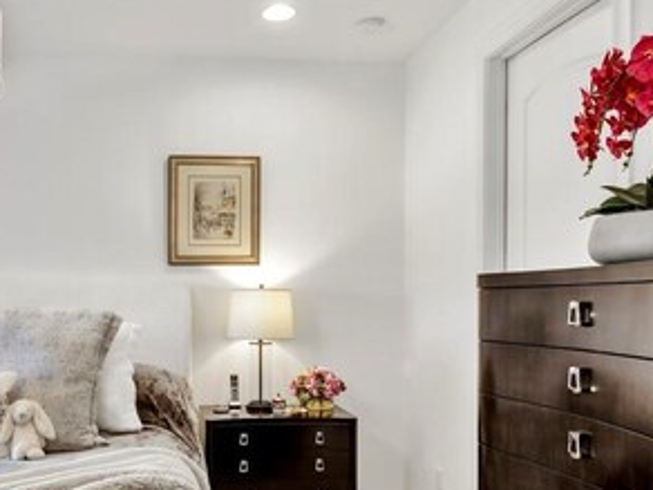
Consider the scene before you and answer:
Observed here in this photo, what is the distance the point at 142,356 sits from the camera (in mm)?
3443

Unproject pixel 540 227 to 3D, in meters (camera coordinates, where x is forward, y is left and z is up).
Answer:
(2.93, -0.77, 0.05)

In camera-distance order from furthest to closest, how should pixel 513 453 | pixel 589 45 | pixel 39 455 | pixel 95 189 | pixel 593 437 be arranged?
pixel 95 189
pixel 589 45
pixel 39 455
pixel 513 453
pixel 593 437

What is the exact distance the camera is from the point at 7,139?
11.8 feet

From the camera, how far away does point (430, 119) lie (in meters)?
3.83

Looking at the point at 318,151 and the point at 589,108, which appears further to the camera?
the point at 318,151

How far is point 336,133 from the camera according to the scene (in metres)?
4.04

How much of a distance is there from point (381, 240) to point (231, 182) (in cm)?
87

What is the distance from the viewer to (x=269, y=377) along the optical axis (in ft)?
12.6

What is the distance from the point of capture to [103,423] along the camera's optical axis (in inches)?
103

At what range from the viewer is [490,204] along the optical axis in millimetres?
3195

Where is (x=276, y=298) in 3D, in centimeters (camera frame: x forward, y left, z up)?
(357, 25, -26)

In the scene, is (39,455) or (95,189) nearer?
(39,455)

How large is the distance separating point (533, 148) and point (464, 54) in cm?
66

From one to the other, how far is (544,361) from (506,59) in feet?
6.10

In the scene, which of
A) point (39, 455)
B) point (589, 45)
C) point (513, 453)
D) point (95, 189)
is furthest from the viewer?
point (95, 189)

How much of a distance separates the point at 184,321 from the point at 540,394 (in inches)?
85.7

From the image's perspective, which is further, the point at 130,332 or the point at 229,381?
the point at 229,381

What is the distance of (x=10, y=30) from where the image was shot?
3318 millimetres

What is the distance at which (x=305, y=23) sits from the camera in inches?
137

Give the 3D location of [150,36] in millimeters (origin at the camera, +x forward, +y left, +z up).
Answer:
(3526, 853, 995)

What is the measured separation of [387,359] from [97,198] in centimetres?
176

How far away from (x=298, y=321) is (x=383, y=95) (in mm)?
1290
